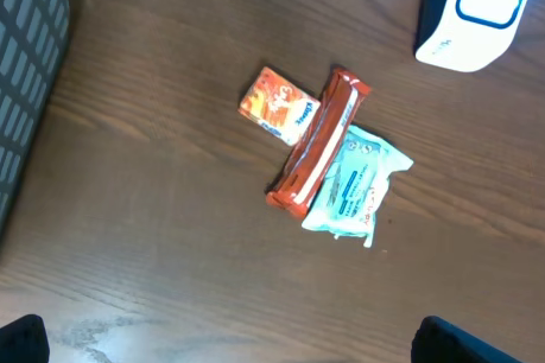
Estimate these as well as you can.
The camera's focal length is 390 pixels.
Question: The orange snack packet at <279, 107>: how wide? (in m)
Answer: 0.074

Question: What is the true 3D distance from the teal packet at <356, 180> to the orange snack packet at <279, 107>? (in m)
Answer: 0.117

